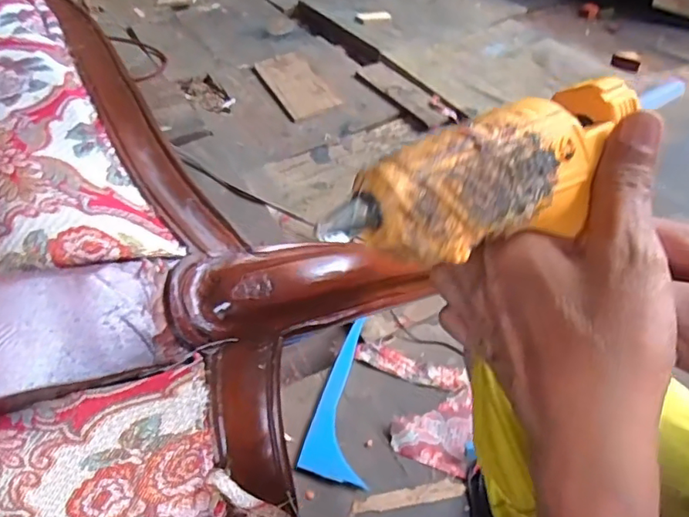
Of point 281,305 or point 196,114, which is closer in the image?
point 281,305

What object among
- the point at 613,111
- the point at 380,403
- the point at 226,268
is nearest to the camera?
the point at 613,111

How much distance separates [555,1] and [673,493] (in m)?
2.279

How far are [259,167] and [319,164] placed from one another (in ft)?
0.529

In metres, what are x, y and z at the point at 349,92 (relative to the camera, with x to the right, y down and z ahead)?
(0.013, -0.521, 1.698)

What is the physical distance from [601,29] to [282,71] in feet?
3.728

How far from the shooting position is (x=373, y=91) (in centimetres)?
168.8

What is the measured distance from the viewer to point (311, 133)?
1565mm

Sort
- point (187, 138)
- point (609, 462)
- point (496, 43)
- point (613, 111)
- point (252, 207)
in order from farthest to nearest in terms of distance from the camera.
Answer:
point (496, 43), point (187, 138), point (252, 207), point (613, 111), point (609, 462)

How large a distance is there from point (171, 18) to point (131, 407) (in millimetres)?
2357

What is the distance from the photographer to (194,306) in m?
0.290

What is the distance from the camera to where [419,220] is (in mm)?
189

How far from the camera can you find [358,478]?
0.797m

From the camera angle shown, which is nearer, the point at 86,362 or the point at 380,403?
the point at 86,362

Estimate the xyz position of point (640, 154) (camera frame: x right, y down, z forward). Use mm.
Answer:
(121, -43, 228)

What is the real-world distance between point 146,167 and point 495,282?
22.3 centimetres

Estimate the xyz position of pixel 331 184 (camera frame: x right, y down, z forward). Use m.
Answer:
(-0.035, -0.192, 1.401)

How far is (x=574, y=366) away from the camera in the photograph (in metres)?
0.207

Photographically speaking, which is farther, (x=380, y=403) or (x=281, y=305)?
(x=380, y=403)

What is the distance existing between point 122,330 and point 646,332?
0.229 m

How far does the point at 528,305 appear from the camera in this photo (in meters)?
0.222

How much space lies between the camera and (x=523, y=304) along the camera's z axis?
8.86 inches

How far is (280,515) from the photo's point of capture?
0.290 m
